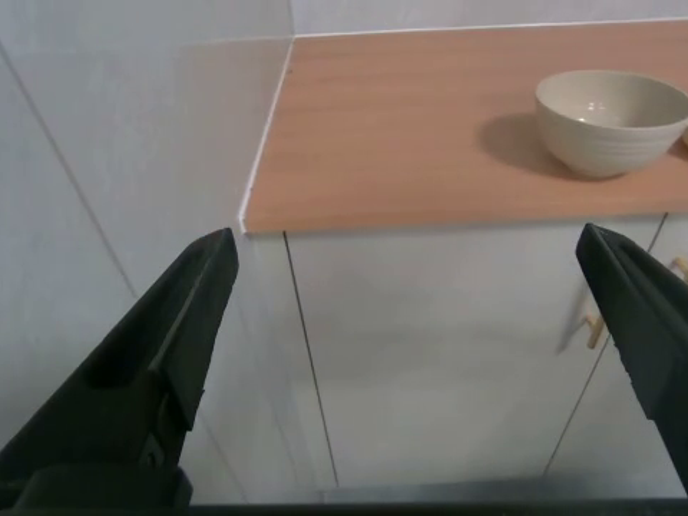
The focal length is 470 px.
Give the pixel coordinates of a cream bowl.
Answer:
(615, 121)

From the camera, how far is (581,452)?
771mm

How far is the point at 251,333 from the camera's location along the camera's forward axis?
0.451 meters

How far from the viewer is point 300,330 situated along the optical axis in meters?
0.542

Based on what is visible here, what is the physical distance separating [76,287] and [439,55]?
64.9 cm

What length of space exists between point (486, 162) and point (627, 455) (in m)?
0.643

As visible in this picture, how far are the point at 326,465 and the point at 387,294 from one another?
0.415 meters

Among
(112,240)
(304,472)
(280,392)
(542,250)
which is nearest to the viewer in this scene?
(112,240)

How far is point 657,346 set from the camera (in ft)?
0.287

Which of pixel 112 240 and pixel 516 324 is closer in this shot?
pixel 112 240

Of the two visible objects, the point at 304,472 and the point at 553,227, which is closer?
the point at 553,227

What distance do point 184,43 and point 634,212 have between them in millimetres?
405

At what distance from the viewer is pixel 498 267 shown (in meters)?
0.473

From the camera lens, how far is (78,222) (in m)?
0.201

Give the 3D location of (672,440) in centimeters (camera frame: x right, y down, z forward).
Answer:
(6.2, 3.5, 8.3)

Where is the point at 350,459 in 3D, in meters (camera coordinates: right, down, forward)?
(0.012, 0.337, 0.779)

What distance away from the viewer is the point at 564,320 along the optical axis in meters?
0.529

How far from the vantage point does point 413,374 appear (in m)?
0.604
